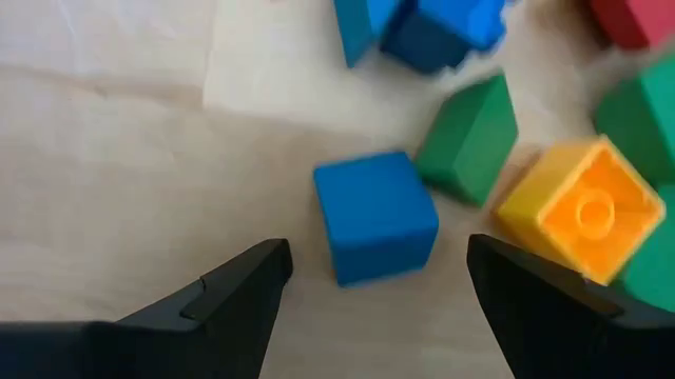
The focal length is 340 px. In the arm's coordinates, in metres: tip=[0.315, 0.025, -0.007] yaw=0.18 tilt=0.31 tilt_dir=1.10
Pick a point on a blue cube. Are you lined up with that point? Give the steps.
Blue cube: at (375, 216)
Going straight down, the gripper lands at: (371, 252)
Gap right in the image ≈ -0.002 m
Gap up in the image ≈ 0.014 m
Image right, in the arm's axes = (cos(yaw), sin(yaw)) = (cos(0.18), sin(0.18)) = (0.984, 0.179)
Image up, in the arm's axes = (-sin(yaw), cos(yaw)) = (-0.179, 0.984)
Move = gap right * image right + gap up * image up = -0.002 * (0.984, 0.179) + 0.014 * (-0.179, 0.984) = (-0.004, 0.013) m
Goal = tip + move = (0.315, 0.025) + (-0.004, 0.013) = (0.311, 0.038) m
Length of the move = sqrt((-0.004)^2 + 0.013^2) = 0.014 m
Lined up (within 0.02 m)? 0.014 < 0.02, so yes
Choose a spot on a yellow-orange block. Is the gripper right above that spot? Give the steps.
Yellow-orange block: at (577, 212)
Going straight down, the gripper lands at: (371, 252)
Gap right in the image ≈ 0.057 m
Gap up in the image ≈ 0.014 m
Image right, in the arm's axes = (cos(yaw), sin(yaw)) = (cos(0.18), sin(0.18)) = (0.984, 0.179)
Image up, in the arm's axes = (-sin(yaw), cos(yaw)) = (-0.179, 0.984)
Move = gap right * image right + gap up * image up = 0.057 * (0.984, 0.179) + 0.014 * (-0.179, 0.984) = (0.054, 0.024) m
Goal = tip + move = (0.315, 0.025) + (0.054, 0.024) = (0.369, 0.049) m
Length of the move = sqrt(0.054^2 + 0.024^2) = 0.059 m
Lined up (within 0.02 m)? 0.059 >= 0.02, so no
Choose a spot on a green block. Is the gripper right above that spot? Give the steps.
Green block: at (468, 137)
Going straight down, the gripper lands at: (371, 252)
Gap right in the image ≈ 0.022 m
Gap up in the image ≈ 0.036 m
Image right, in the arm's axes = (cos(yaw), sin(yaw)) = (cos(0.18), sin(0.18)) = (0.984, 0.179)
Image up, in the arm's axes = (-sin(yaw), cos(yaw)) = (-0.179, 0.984)
Move = gap right * image right + gap up * image up = 0.022 * (0.984, 0.179) + 0.036 * (-0.179, 0.984) = (0.015, 0.039) m
Goal = tip + move = (0.315, 0.025) + (0.015, 0.039) = (0.330, 0.064) m
Length of the move = sqrt(0.015^2 + 0.039^2) = 0.042 m
Lined up (within 0.02 m)? 0.042 >= 0.02, so no
